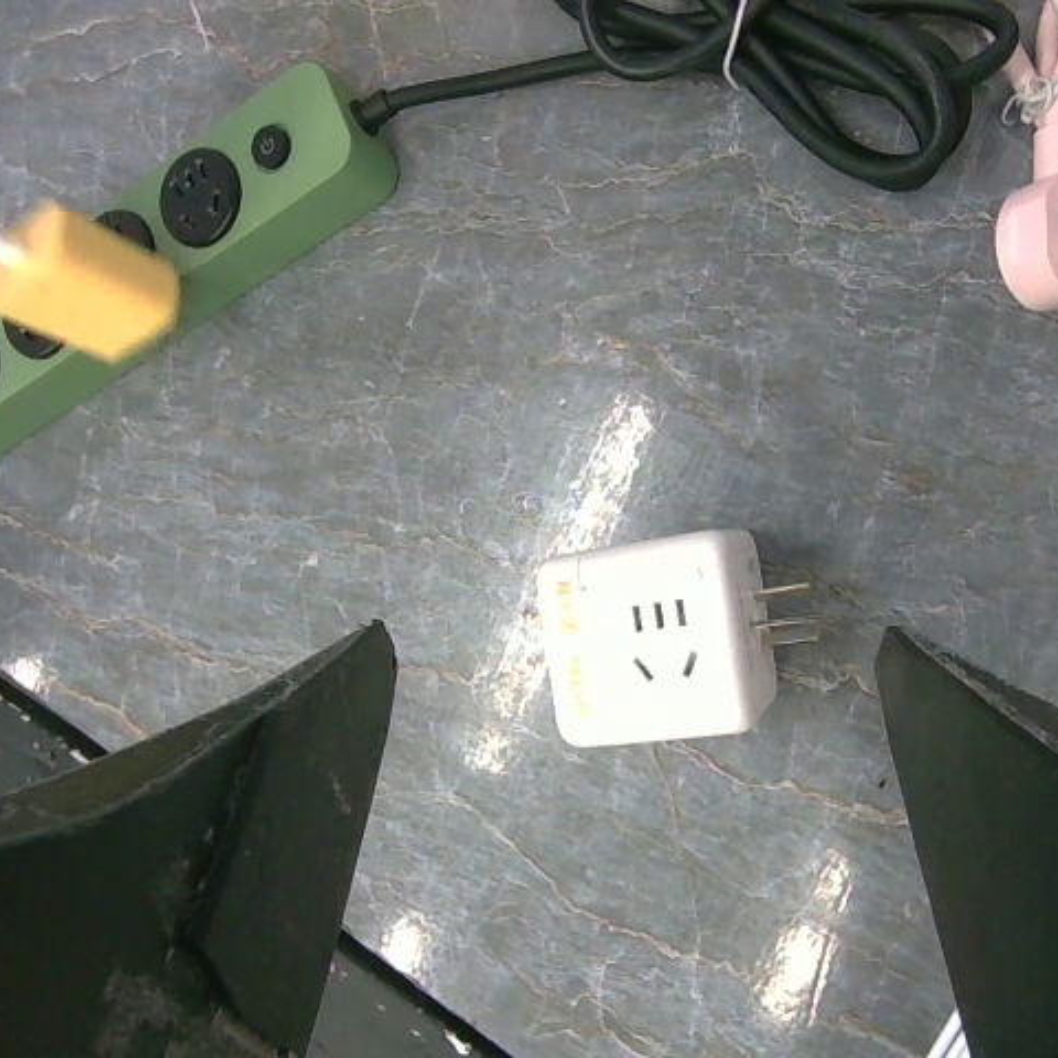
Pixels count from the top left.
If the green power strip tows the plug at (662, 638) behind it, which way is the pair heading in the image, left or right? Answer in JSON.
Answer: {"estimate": "left"}
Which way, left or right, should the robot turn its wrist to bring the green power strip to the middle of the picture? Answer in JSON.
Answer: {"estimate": "left"}
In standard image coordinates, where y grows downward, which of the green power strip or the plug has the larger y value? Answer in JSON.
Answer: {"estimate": "the plug"}
